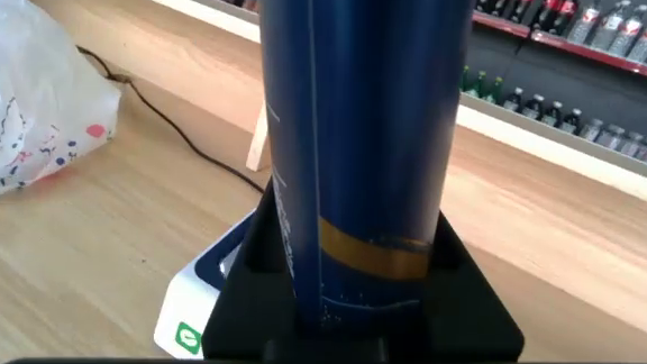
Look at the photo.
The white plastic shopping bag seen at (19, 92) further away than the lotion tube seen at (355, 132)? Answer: yes
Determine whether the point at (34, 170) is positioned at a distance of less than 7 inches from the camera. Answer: no
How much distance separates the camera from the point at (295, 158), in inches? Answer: 2.3 inches
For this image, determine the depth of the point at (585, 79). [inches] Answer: 47.4 inches
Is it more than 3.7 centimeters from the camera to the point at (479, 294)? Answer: yes
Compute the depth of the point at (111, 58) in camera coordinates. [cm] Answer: 68.5 centimeters
